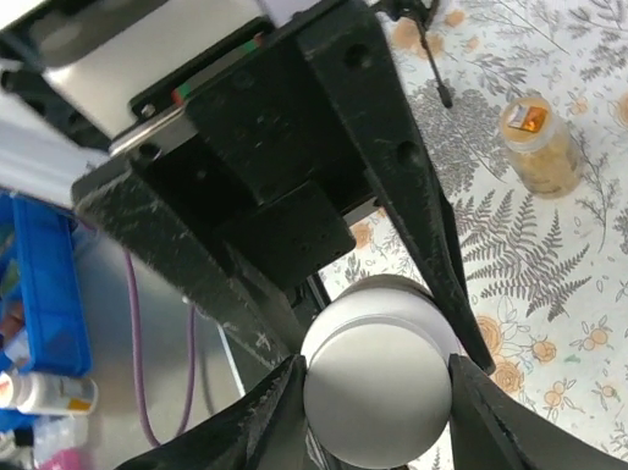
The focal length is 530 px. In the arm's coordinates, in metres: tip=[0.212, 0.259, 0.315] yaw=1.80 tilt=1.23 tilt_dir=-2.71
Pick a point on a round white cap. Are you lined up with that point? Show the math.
Round white cap: pixel (378, 385)
Going straight down, the gripper lands at: (378, 363)
Gap right in the picture ≈ 0.008 m
Gap up in the picture ≈ -0.008 m
Picture right, in the arm's axes = (cos(yaw), sin(yaw)) = (cos(1.80), sin(1.80)) = (-0.227, 0.974)
Picture up, in the arm's axes = (-sin(yaw), cos(yaw)) = (-0.974, -0.227)
Move = gap right × picture right + gap up × picture up = 0.008 × (-0.227, 0.974) + (-0.008) × (-0.974, -0.227) = (0.006, 0.010) m
Target = tip + move = (0.212, 0.259) + (0.006, 0.010) = (0.218, 0.269) m
Distance to move = √(0.006² + 0.010²) = 0.012 m
Lined up (within 0.02 m)? 0.012 < 0.02, so yes
